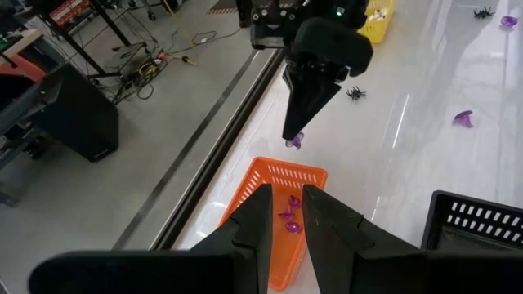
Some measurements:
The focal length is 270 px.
For the orange basket located at (288, 175) to get to the small purple trinket located at (462, 118), it must be dragged across the image to the right.
Vertical direction in the photo, the small purple trinket located at (462, 118) to the orange basket located at (288, 175): down.
